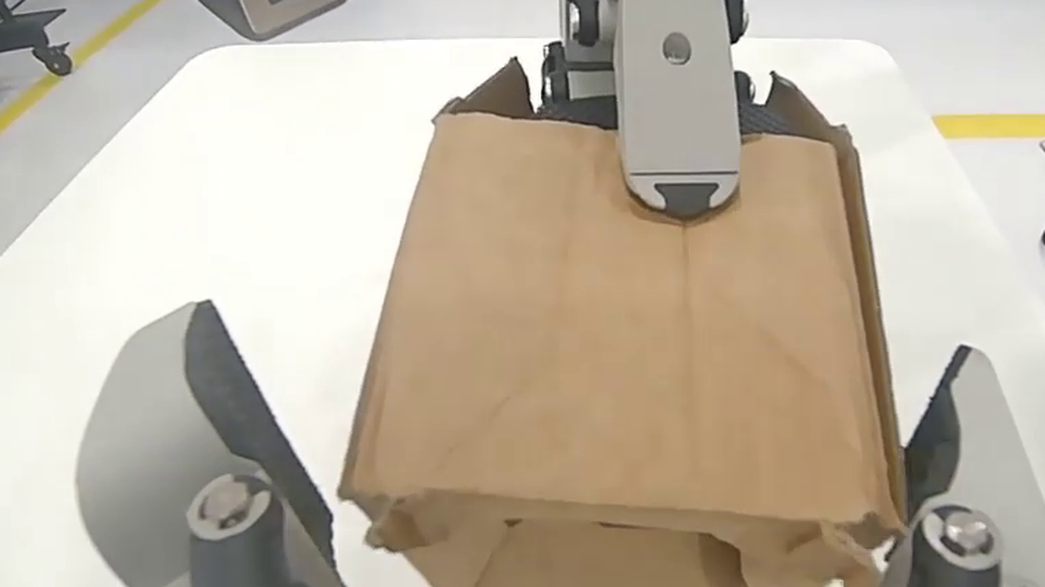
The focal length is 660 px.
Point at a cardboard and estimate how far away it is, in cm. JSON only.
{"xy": [612, 411], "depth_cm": 9.9}
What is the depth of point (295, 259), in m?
0.371
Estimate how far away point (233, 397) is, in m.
0.089
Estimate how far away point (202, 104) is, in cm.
49.9
